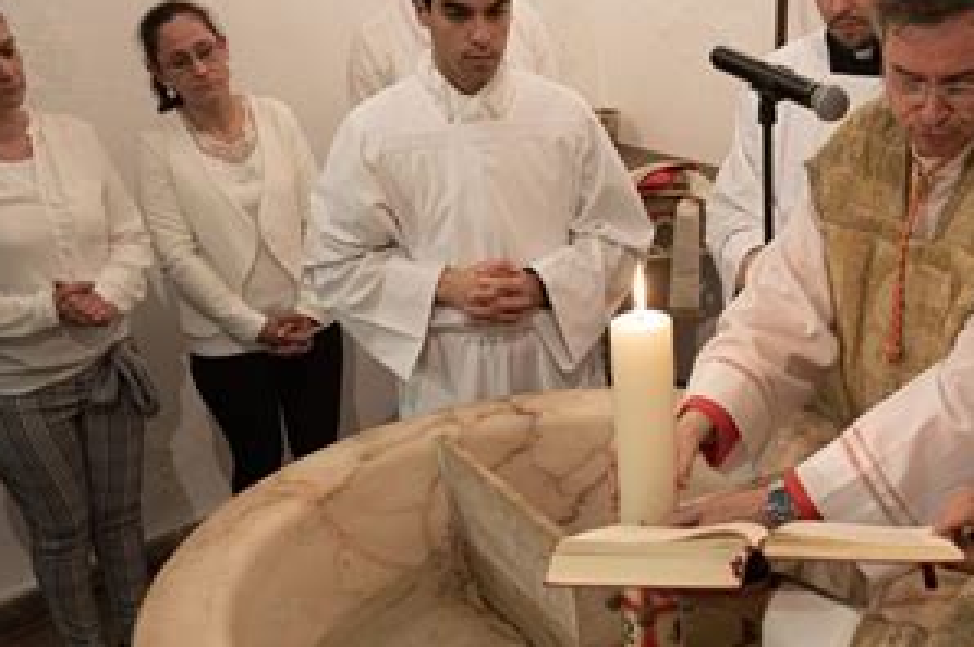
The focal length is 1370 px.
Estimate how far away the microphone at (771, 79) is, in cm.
241.0
